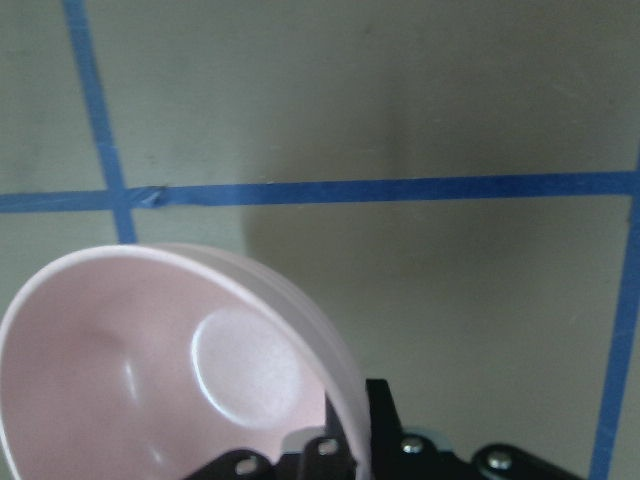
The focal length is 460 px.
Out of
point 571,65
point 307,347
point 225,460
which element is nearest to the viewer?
point 225,460

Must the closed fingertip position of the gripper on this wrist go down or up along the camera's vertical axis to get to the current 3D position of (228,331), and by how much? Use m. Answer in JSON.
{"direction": "up", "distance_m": 0.020}

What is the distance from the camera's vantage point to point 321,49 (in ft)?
0.621

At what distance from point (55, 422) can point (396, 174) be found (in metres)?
0.173

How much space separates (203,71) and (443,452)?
17.1cm

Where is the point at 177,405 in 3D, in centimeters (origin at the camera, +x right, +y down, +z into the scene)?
(-6.5, 7.4, 20.2)

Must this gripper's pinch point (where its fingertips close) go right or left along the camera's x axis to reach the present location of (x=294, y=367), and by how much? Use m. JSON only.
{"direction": "left", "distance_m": 0.024}

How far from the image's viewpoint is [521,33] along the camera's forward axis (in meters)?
0.179

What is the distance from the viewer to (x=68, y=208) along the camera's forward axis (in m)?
0.227

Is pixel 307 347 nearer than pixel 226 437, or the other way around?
pixel 307 347

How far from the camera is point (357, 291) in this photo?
22.3 centimetres

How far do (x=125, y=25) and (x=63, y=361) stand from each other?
140 mm

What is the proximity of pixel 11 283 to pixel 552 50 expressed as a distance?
0.283 metres

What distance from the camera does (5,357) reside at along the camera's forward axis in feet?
0.556

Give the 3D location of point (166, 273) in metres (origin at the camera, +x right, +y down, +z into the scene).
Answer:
(-0.060, 0.014, 0.175)

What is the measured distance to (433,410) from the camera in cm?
24.1

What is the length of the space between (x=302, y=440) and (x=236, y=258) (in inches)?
2.85

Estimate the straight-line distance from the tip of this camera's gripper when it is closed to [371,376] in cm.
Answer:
8.0

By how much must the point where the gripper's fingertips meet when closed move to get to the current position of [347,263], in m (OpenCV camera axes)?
(-0.001, -0.047, 0.059)

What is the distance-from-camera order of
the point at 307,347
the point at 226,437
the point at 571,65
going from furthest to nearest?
1. the point at 226,437
2. the point at 571,65
3. the point at 307,347

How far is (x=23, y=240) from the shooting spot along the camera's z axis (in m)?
0.236

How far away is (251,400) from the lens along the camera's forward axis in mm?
203

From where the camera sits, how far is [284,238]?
219 mm

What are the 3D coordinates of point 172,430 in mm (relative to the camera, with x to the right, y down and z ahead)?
(-67, 84, 201)

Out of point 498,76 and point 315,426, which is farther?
point 498,76

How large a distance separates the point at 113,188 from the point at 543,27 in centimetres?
19.9

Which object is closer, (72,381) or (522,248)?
(72,381)
